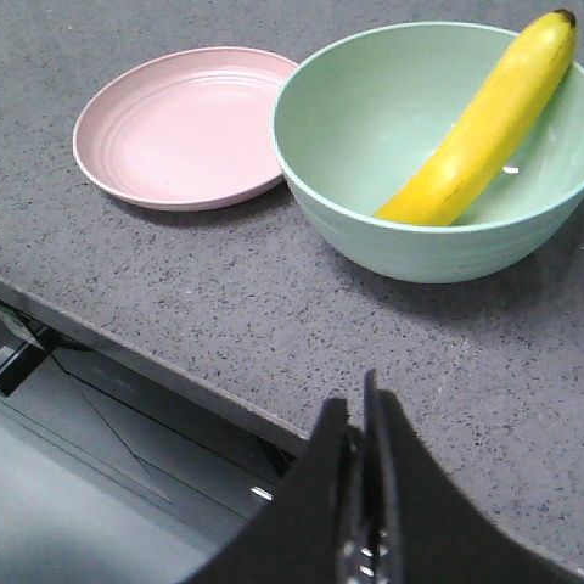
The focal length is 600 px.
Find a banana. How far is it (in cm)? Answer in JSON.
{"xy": [520, 85], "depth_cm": 36.0}
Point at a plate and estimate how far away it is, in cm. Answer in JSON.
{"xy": [174, 136], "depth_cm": 49.4}
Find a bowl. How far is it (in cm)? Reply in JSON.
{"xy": [366, 108], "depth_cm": 42.6}
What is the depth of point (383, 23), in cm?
59.7
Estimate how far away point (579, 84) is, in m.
0.367
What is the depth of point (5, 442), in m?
1.268
